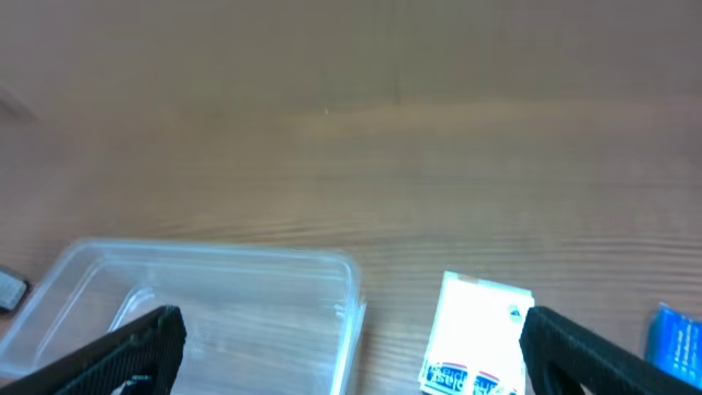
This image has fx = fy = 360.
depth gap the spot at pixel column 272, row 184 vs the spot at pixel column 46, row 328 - 18cm
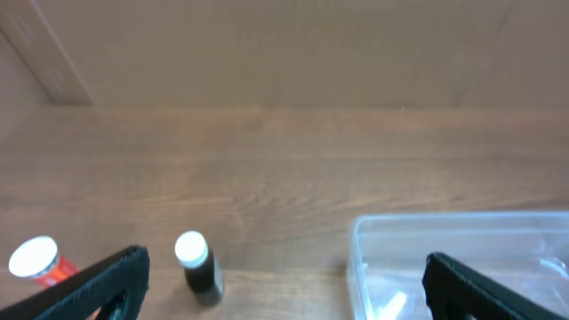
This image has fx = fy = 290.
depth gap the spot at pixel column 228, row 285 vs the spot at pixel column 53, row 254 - 11cm
